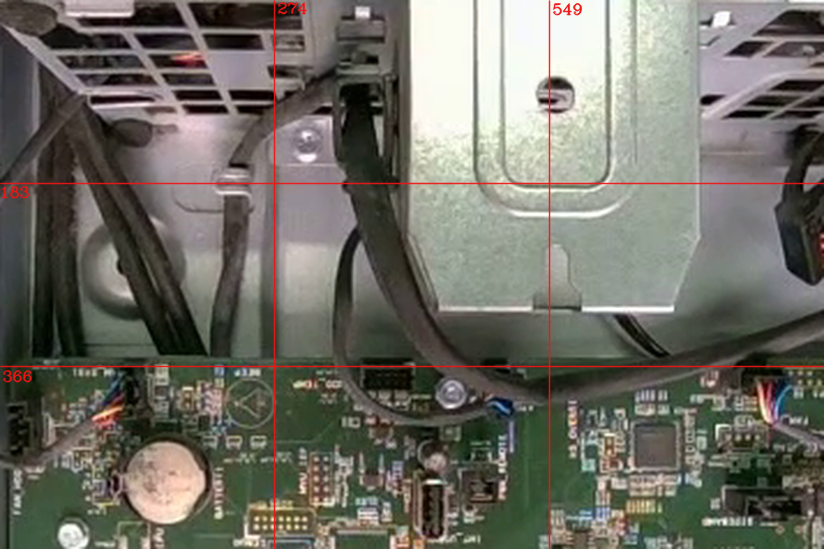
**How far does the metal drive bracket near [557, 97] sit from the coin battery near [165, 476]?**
13 cm

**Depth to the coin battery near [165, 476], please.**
22 cm

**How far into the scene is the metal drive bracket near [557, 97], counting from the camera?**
15 cm

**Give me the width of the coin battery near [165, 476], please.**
2 cm

